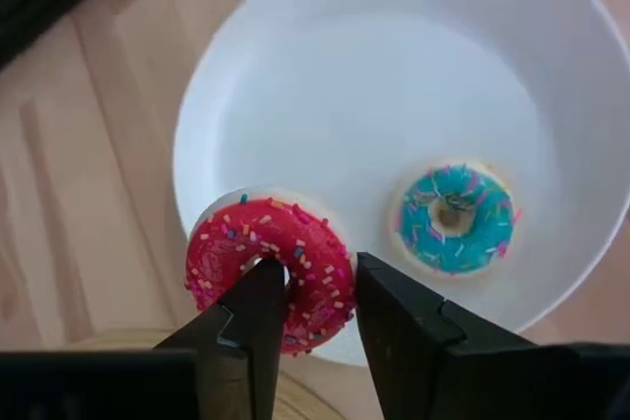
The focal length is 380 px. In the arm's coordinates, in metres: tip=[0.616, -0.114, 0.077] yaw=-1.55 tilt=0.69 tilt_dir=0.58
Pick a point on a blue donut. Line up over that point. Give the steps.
Blue donut: at (455, 219)
Spot straight below the gripper: (326, 272)
Error right in the image ≈ 0.035 m
Error up in the image ≈ 0.023 m
Image right, in the arm's axes = (cos(yaw), sin(yaw)) = (cos(-1.55), sin(-1.55)) = (0.021, -1.000)
Image up, in the arm's axes = (-sin(yaw), cos(yaw)) = (1.000, 0.021)
Move = error right × image right + error up × image up = 0.035 × (0.021, -1.000) + 0.023 × (1.000, 0.021) = (0.024, -0.035) m
Target = tip + move = (0.616, -0.114) + (0.024, -0.035) = (0.640, -0.149) m
Distance to move = √(0.024² + (-0.035)²) = 0.042 m
Already lined up (within 0.02 m)? 0.042 ≥ 0.02, so no
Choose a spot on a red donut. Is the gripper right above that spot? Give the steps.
Red donut: at (319, 273)
Spot straight below the gripper: (326, 272)
Error right in the image ≈ 0.003 m
Error up in the image ≈ -0.001 m
Image right, in the arm's axes = (cos(yaw), sin(yaw)) = (cos(-1.55), sin(-1.55)) = (0.021, -1.000)
Image up, in the arm's axes = (-sin(yaw), cos(yaw)) = (1.000, 0.021)
Move = error right × image right + error up × image up = 0.003 × (0.021, -1.000) + (-0.001) × (1.000, 0.021) = (-0.001, -0.003) m
Target = tip + move = (0.616, -0.114) + (-0.001, -0.003) = (0.615, -0.117) m
Distance to move = √((-0.001)² + (-0.003)²) = 0.003 m
Lined up (within 0.02 m)? 0.003 < 0.02, so yes
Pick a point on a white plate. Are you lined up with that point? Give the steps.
White plate: at (303, 104)
Spot straight below the gripper: (326, 272)
Error right in the image ≈ -0.032 m
Error up in the image ≈ 0.090 m
Image right, in the arm's axes = (cos(yaw), sin(yaw)) = (cos(-1.55), sin(-1.55)) = (0.021, -1.000)
Image up, in the arm's axes = (-sin(yaw), cos(yaw)) = (1.000, 0.021)
Move = error right × image right + error up × image up = -0.032 × (0.021, -1.000) + 0.090 × (1.000, 0.021) = (0.089, 0.034) m
Target = tip + move = (0.616, -0.114) + (0.089, 0.034) = (0.705, -0.080) m
Distance to move = √(0.089² + 0.034²) = 0.095 m
Lined up (within 0.02 m)? 0.095 ≥ 0.02, so no
